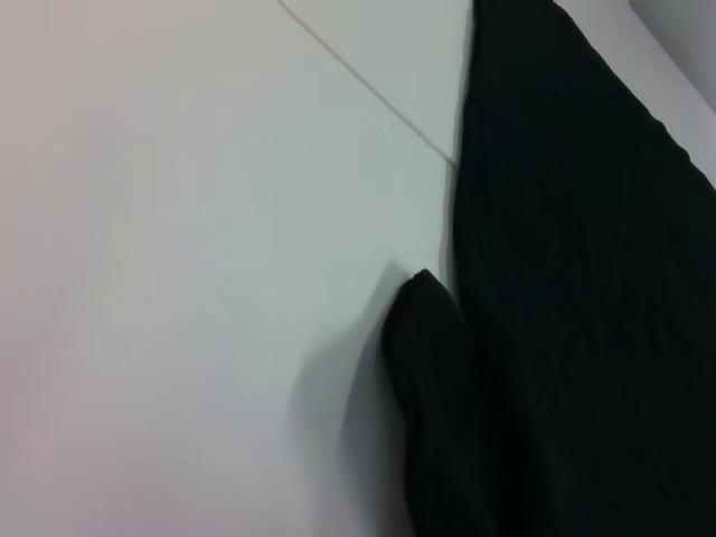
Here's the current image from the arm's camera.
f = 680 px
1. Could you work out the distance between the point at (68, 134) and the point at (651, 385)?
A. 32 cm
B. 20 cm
A. 32 cm
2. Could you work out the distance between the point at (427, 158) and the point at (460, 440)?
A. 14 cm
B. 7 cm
A. 14 cm
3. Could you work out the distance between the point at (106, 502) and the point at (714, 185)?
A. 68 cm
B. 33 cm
A. 68 cm
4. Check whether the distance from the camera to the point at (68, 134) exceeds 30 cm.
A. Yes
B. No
B. No
